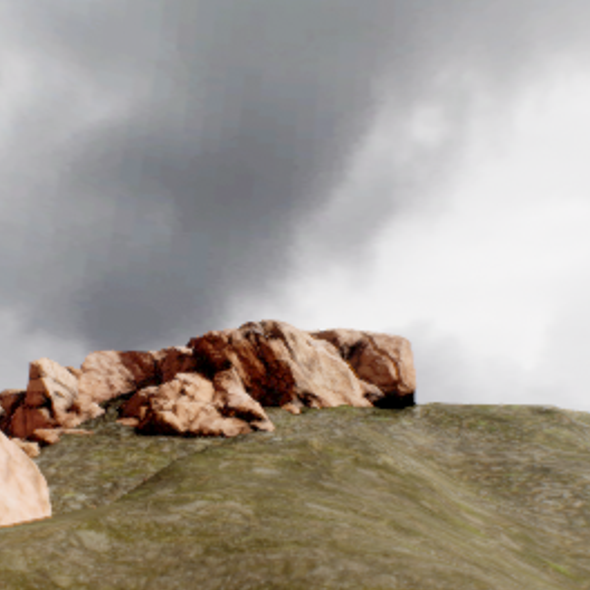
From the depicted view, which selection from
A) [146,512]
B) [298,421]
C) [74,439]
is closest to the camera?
[146,512]

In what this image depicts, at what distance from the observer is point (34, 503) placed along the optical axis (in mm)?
23343

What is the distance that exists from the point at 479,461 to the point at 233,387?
27198 millimetres

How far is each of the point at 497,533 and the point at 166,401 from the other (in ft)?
150

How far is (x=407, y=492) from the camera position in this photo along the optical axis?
89.5ft

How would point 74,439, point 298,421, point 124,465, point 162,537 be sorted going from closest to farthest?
point 162,537 < point 124,465 < point 74,439 < point 298,421

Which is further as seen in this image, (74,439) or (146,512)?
(74,439)

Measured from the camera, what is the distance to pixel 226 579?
41.1 feet

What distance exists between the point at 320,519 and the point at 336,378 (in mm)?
59974

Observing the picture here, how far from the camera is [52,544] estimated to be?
46.6 ft

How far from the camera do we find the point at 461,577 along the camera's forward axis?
38.8 feet

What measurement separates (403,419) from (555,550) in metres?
42.6

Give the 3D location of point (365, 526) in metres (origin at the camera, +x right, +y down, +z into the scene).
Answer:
(1.71, 5.93, 17.67)

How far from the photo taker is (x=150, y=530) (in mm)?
15861

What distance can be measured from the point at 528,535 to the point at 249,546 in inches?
665

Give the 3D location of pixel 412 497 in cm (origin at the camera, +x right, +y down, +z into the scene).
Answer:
(429, 779, 2674)

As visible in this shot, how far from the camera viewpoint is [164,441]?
198 ft

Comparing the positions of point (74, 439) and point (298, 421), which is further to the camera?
point (298, 421)

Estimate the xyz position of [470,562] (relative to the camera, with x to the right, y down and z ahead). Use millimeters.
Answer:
(4302, 6788, 17728)

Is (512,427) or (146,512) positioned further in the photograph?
(512,427)

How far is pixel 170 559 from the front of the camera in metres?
14.0

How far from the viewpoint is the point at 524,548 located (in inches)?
996

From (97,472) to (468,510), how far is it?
1205 inches
